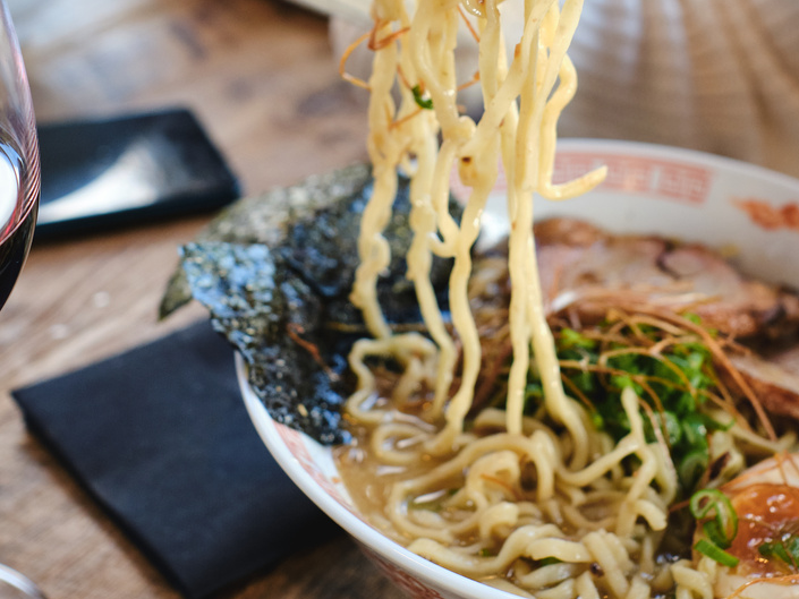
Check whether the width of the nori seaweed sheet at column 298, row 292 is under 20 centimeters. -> Yes
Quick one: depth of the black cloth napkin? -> 43.4 centimeters
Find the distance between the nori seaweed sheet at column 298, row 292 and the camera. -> 44.9 centimeters
